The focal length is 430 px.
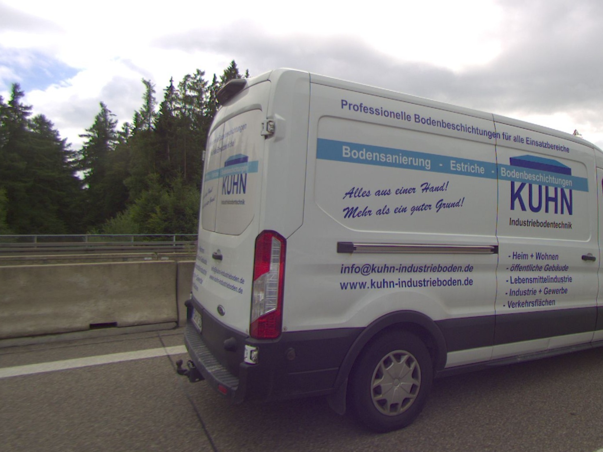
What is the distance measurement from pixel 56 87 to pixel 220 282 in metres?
1.22

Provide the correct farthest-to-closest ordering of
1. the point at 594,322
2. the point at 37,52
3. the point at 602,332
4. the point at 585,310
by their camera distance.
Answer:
the point at 585,310, the point at 594,322, the point at 602,332, the point at 37,52

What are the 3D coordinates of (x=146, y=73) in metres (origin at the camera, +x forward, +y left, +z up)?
(2.37, 0.81, 0.77)

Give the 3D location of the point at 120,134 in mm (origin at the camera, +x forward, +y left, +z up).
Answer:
(2278, 895, 444)

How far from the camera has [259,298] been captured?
8.60 ft

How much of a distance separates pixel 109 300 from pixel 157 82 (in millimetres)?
1105

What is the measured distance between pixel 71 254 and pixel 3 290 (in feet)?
0.97

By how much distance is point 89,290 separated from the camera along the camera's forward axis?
2244 millimetres

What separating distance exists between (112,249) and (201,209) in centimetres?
48

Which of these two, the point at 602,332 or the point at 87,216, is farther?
the point at 602,332

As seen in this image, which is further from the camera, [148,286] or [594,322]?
[594,322]

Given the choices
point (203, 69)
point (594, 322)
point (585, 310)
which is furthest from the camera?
point (585, 310)

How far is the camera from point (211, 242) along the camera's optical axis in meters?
2.50

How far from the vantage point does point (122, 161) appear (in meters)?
2.30

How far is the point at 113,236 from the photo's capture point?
2295 mm

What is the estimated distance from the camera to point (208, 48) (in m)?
2.48

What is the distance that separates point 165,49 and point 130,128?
49 centimetres

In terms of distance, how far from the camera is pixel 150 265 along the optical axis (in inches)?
92.5

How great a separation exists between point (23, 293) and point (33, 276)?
80 millimetres

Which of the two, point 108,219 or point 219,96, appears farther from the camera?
point 219,96

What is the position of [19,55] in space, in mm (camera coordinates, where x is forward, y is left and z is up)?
(2165, 1299, 764)

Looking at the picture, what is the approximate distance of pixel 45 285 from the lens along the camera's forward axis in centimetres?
217

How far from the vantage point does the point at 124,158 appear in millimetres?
2305
